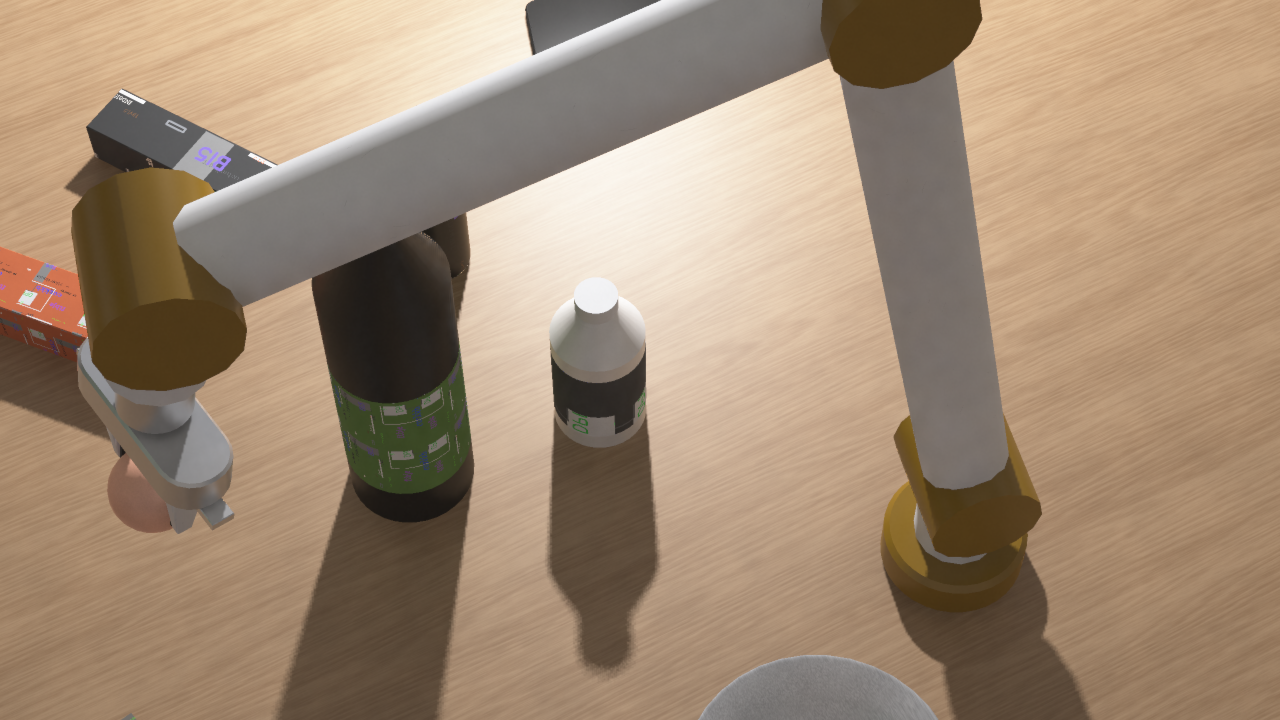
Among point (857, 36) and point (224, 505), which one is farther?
point (224, 505)

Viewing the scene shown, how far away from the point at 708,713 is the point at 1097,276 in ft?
1.558

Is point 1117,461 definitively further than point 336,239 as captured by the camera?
Yes

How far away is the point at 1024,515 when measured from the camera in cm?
154.9

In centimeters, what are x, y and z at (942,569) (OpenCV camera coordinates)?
(20.5, 14.2, 161.0)

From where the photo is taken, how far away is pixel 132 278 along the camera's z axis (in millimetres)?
1131

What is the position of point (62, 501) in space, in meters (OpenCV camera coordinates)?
(-0.409, 0.100, 1.685)

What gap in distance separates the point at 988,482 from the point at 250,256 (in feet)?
1.885

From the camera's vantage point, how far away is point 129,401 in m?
1.232

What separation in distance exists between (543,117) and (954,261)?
29.0 centimetres

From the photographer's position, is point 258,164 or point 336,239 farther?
point 258,164

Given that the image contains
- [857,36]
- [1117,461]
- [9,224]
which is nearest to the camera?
[857,36]

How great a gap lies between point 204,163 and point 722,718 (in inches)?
23.35

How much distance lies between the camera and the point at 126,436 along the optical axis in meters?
1.260

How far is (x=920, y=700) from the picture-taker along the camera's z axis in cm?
157.0

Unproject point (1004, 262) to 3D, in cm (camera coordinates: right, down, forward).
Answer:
(27.5, -7.4, 179.6)

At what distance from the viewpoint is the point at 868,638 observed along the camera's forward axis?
1620 millimetres

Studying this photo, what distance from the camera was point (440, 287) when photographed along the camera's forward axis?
4.895 feet

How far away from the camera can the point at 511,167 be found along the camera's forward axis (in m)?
1.135

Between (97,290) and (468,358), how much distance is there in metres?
0.624

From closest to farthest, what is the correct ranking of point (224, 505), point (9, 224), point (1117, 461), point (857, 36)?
point (857, 36) < point (224, 505) < point (1117, 461) < point (9, 224)

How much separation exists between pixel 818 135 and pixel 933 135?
66.2cm

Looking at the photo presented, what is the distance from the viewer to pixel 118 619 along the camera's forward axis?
5.355ft
